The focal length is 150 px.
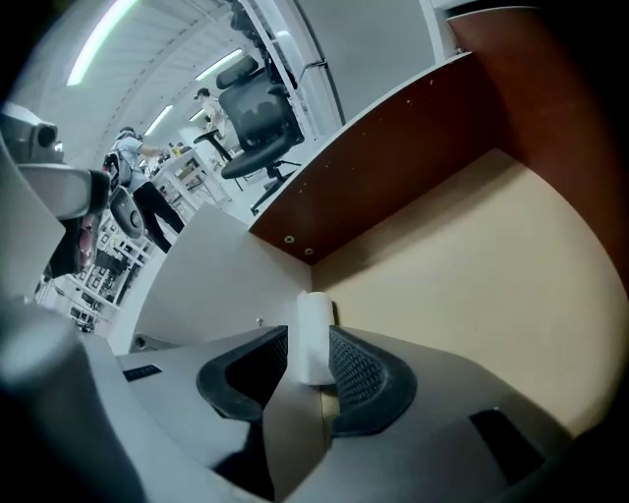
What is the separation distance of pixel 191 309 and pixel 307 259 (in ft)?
0.461

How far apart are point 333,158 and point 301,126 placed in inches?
39.59

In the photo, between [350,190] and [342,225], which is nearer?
[350,190]

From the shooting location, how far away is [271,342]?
8.4 centimetres

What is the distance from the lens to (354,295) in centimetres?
14.2

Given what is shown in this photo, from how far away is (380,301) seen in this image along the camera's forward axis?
12.1cm

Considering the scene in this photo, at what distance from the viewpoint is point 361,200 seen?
133 mm

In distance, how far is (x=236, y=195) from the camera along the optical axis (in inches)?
71.38

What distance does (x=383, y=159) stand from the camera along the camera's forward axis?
0.337 feet

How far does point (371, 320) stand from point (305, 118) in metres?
1.038

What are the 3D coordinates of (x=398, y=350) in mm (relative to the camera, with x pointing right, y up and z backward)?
(46, -52, -64)

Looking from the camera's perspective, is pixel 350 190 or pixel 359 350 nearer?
pixel 359 350

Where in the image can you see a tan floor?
(472, 255)

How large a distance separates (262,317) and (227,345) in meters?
0.058

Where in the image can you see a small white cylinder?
(314,340)

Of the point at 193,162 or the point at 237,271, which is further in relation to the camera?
the point at 193,162

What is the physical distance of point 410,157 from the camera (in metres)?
0.099

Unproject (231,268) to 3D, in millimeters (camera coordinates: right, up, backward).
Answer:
(-72, -14, -124)

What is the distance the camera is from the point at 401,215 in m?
0.137
